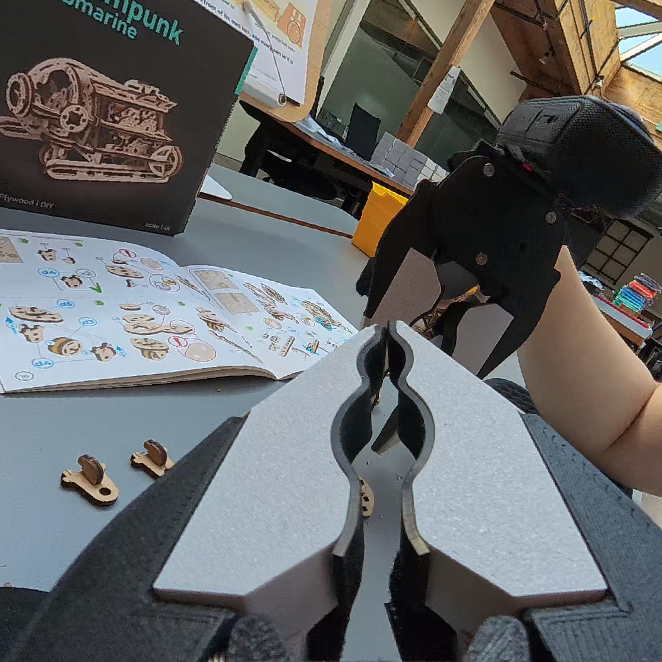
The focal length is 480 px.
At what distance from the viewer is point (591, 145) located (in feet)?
0.498

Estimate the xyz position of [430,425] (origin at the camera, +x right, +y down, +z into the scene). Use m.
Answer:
(0.021, 0.019, 0.091)

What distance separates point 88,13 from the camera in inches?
12.53

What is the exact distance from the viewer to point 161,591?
0.066 m

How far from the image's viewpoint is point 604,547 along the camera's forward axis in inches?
2.46

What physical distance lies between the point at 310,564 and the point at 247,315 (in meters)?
0.316

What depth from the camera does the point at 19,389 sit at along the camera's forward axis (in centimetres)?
21.9

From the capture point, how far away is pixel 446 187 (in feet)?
0.755

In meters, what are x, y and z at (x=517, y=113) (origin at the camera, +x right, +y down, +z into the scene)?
(0.090, -0.100, 0.223)

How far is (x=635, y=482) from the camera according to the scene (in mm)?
381

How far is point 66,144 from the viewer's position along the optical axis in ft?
1.161

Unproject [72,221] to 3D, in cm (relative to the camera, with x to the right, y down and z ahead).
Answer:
(-18.2, -7.6, 38.5)

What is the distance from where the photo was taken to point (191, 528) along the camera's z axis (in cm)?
7.4
